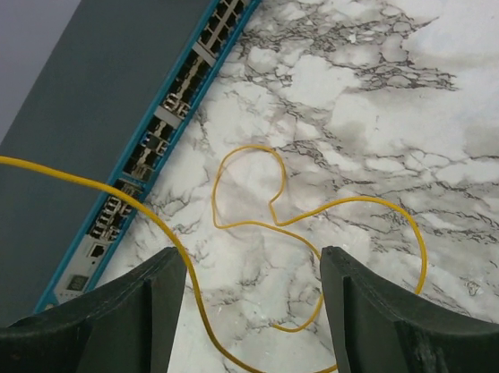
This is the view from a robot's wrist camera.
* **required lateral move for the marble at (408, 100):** Right.
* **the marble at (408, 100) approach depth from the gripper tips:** 0.117m.
